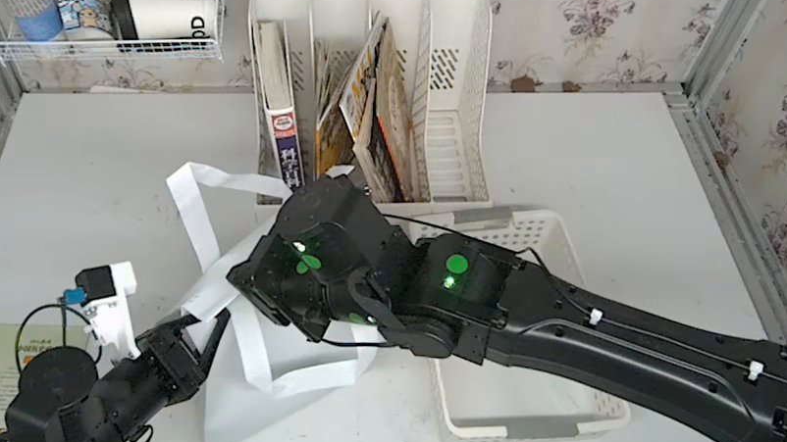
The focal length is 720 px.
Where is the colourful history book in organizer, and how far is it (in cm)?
(391, 149), 94.6 cm
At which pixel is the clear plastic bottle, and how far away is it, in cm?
(26, 2), 92.8 cm
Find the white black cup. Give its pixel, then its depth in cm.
(137, 12), 93.8 cm
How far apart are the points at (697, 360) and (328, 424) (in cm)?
52.0
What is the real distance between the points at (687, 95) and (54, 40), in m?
1.045
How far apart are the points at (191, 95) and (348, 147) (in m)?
0.446
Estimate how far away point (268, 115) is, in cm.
86.4
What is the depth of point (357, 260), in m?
0.510
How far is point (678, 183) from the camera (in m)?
1.105
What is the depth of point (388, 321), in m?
0.507
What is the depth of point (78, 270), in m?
0.654
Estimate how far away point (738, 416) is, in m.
0.426
